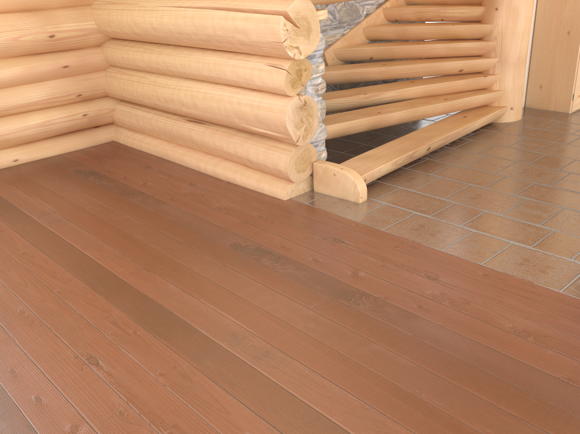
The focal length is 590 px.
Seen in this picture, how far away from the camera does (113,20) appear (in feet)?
20.2

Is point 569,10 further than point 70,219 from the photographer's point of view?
Yes

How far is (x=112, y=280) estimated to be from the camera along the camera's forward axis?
3895 mm

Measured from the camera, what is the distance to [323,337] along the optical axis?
3193 millimetres

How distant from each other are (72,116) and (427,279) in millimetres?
4724

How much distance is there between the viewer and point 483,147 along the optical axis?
6.14m

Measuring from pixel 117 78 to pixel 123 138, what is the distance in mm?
708

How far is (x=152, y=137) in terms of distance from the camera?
660 centimetres

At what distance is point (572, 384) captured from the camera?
2.76 meters

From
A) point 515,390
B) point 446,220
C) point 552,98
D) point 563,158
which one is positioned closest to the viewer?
point 515,390

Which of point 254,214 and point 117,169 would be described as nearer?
point 254,214

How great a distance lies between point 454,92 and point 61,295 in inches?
192

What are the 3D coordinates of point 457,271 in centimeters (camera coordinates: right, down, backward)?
(108, 35, -380)

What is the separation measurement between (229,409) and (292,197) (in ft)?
8.65

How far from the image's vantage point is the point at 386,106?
6173 millimetres

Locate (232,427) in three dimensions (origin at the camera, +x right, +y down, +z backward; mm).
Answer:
(-257, 941, -2602)

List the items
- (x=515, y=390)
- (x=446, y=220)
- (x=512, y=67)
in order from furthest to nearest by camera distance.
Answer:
1. (x=512, y=67)
2. (x=446, y=220)
3. (x=515, y=390)

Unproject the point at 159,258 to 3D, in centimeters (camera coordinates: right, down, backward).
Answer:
(-93, 30, -416)

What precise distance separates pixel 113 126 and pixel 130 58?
3.67 ft

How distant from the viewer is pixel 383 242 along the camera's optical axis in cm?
423

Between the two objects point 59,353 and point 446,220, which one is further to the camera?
point 446,220

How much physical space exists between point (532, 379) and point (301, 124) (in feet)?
9.05

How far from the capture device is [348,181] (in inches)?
193
